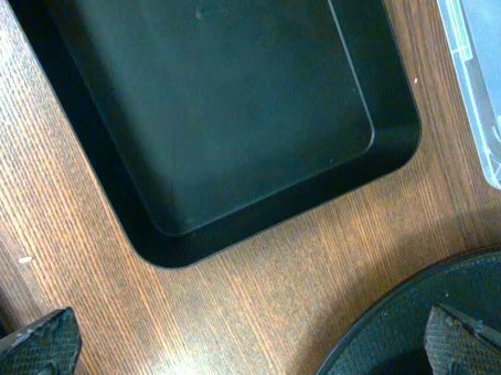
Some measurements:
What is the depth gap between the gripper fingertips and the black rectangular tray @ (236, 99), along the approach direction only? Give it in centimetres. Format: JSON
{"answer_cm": 17.2}
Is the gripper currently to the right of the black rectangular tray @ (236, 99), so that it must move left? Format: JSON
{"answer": true}
